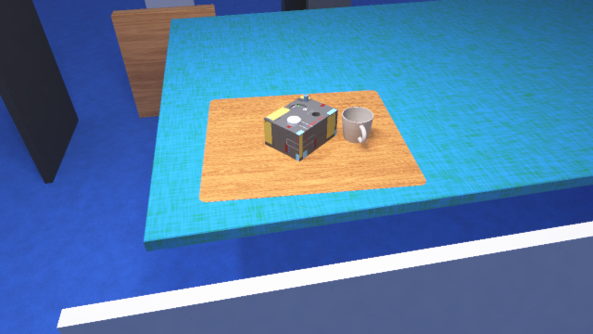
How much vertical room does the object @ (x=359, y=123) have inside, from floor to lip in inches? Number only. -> 2.2
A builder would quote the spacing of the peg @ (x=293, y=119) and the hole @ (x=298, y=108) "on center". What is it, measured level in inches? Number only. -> 2.4
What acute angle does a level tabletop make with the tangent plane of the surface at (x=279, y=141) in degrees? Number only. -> 90
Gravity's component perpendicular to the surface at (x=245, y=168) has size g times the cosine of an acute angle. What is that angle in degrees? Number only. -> 0
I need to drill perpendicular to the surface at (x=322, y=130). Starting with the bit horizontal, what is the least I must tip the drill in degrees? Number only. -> 0
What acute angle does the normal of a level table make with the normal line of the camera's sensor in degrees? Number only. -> 52
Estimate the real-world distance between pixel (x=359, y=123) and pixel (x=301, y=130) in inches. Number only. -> 5.4
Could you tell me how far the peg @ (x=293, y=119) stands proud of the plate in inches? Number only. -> 0.3
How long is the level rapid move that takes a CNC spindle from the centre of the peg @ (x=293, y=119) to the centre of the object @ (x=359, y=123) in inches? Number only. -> 6.0
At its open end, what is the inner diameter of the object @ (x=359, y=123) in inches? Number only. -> 2.7
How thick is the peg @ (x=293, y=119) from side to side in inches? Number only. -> 1.1
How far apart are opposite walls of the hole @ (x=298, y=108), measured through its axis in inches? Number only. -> 1.6
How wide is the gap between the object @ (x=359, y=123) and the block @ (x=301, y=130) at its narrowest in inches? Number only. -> 0.4
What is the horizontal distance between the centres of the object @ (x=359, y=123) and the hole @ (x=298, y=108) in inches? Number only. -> 5.3
